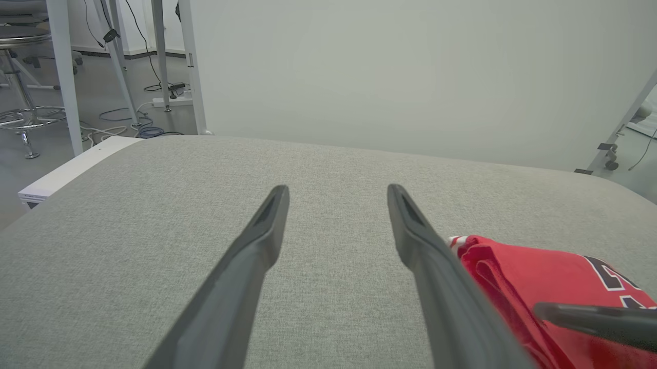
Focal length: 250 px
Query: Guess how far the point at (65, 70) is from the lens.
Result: ~80.5 cm
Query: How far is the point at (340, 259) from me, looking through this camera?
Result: ~25.8 cm
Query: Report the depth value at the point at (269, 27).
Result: ~60.4 cm
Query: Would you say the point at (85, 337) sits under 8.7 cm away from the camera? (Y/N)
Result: N
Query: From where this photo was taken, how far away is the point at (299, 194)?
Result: ~33.7 cm
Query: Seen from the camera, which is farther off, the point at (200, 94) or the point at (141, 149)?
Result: the point at (200, 94)
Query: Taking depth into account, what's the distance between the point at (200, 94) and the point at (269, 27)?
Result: ~27.4 cm
